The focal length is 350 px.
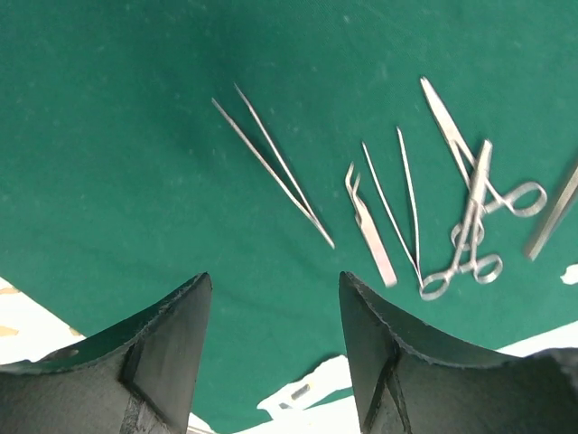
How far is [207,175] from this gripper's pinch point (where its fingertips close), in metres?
0.070

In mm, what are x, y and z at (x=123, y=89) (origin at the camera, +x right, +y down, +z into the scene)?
(-74, -56, 150)

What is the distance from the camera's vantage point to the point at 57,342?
250 mm

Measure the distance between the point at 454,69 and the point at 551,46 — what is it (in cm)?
5.0

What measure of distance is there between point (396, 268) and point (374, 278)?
0.018 m

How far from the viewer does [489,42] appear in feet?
0.544

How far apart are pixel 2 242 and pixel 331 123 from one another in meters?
0.187

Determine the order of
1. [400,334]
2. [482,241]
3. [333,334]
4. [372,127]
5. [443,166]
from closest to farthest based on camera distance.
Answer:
[400,334] → [372,127] → [443,166] → [482,241] → [333,334]

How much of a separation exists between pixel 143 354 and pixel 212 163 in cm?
11.8

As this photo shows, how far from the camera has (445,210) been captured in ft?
0.762

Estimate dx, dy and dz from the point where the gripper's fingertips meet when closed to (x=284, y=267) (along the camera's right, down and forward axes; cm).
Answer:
(0.1, 0.7, 9.0)

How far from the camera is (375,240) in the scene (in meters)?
0.234

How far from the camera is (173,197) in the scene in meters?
0.188

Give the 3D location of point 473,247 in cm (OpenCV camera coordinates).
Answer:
(13.2, 2.0, 25.8)

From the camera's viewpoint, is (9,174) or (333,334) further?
(333,334)

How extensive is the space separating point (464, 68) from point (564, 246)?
19.8cm

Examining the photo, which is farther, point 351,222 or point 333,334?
point 333,334

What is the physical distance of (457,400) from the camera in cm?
5.1

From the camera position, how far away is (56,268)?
205 millimetres

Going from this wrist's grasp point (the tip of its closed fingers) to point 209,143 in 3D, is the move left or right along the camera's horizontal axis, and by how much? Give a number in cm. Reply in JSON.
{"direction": "left", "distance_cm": 3.4}

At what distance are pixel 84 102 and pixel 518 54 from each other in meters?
0.205

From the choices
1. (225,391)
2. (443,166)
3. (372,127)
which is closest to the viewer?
(372,127)

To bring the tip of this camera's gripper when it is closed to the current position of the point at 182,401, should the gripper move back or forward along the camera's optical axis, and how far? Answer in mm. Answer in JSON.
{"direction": "back", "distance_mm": 41}

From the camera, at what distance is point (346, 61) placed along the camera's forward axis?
0.526 ft

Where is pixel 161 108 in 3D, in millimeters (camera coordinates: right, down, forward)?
(-60, -50, 158)

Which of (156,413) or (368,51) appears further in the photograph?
(368,51)

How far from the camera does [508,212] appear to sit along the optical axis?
0.245 m
